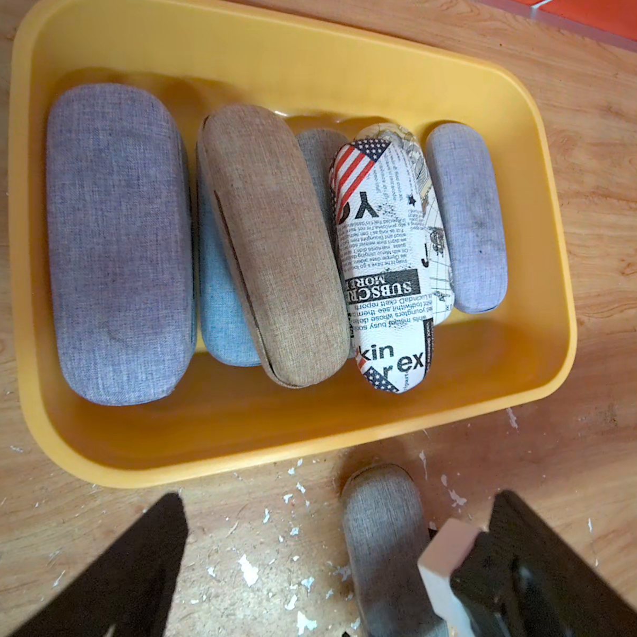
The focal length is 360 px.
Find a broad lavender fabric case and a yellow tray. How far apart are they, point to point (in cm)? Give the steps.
Broad lavender fabric case: pixel (119, 208), depth ≈ 18.4 cm
Yellow tray: pixel (211, 54), depth ≈ 23.0 cm
Gap in the image plane ≈ 11.0 cm
Depth gap = 23.0 - 18.4 = 4.6 cm
Total distance = √(gap in the image plane² + depth gap²) = √(11.0² + 4.6²) = 11.9 cm
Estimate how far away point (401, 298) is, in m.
0.23
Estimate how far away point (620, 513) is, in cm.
37.2
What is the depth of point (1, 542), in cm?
20.3
